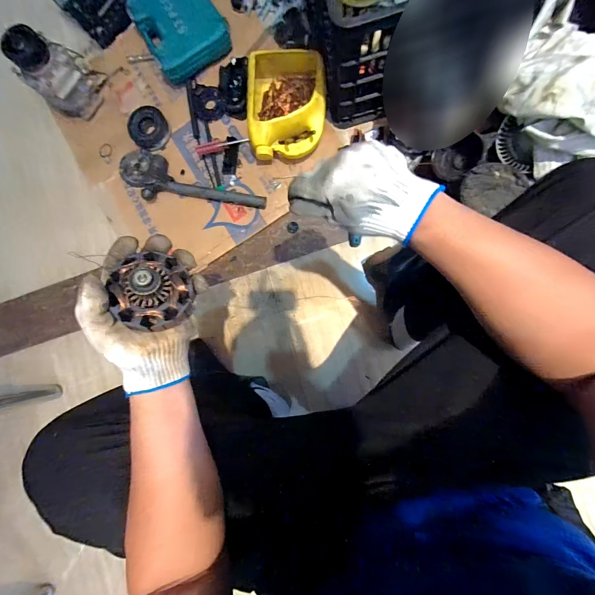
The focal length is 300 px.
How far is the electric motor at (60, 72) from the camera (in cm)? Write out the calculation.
Opposite edges: (4, 31), (99, 107)
Actual size ≈ 31.1 cm
Apparent size = √((99 - 4)² + (107 - 31)²) = 122 px
Depth = focal length × actual size / apparent size = 300 × 31.1 / 122 = 76.5 cm
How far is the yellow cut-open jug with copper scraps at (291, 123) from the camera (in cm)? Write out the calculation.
Opposite edges: (286, 49), (286, 159)
Actual size ≈ 26.4 cm
Apparent size = 159 - 49 = 110 px
Depth = focal length × actual size / apparent size = 300 × 26.4 / 110 = 72.0 cm
